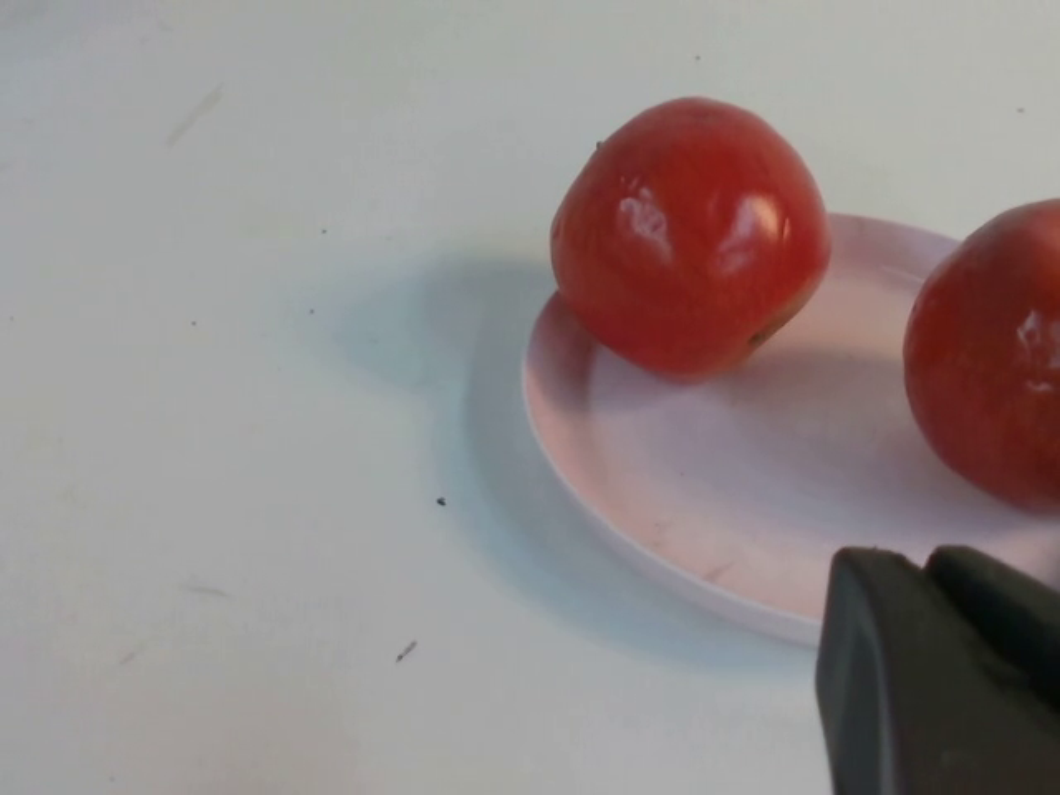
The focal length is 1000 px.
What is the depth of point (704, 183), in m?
0.273
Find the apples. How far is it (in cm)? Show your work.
Location: (693, 236)
Endpoints: (585, 327), (791, 147)
Size in the image = sqrt((791 - 585)**2 + (327 - 147)**2) = 274 px
Actual size ~ 7.7 cm
Distance from the camera = focal length * actual size / size in the image = 1000 * 7.7 / 274 = 28.1 cm
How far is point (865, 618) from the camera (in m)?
0.095
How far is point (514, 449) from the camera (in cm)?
30.7
